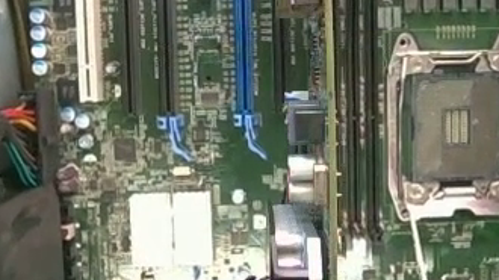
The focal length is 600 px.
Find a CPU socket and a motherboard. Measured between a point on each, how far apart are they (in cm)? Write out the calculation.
CPU socket: at (455, 100), depth ≈ 32.5 cm
Motherboard: at (469, 23), depth ≈ 32.4 cm
Gap across the image ≈ 4.3 cm
Depth gap = 32.5 − 32.4 = 0.1 cm
Total distance = √(gap across the image² + depth gap²) = √(4.3² + 0.1²) = 4.3 cm
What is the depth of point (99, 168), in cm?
32.7
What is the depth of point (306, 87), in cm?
32.5
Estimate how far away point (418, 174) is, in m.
0.33
